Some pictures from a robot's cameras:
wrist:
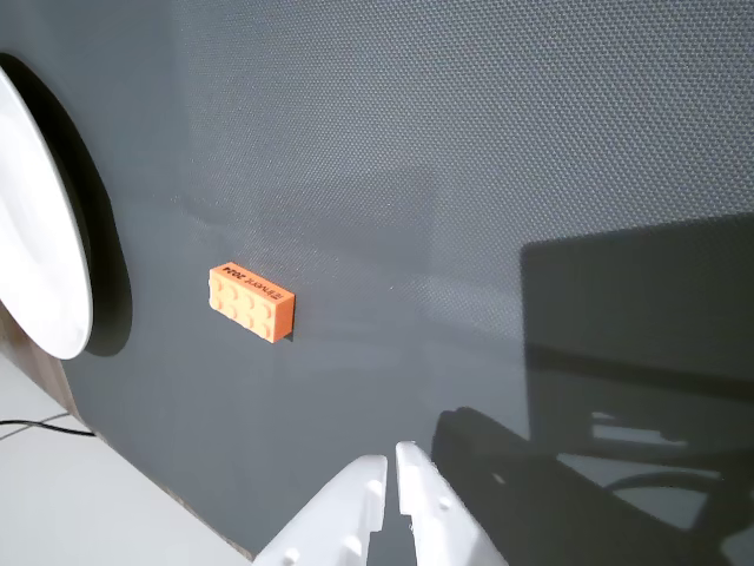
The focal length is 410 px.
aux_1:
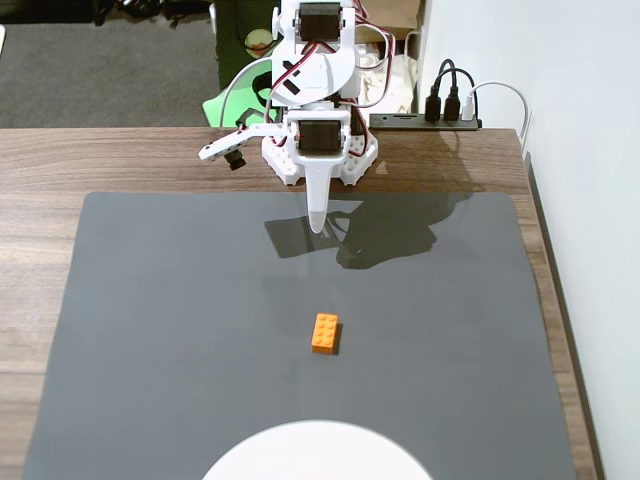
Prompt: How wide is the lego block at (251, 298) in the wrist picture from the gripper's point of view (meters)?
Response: Approximately 0.020 meters

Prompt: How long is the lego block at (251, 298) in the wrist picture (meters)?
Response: Approximately 0.039 meters

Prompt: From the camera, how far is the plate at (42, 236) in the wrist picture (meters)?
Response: Approximately 0.259 meters

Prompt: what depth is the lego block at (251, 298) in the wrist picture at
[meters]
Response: Approximately 0.154 meters

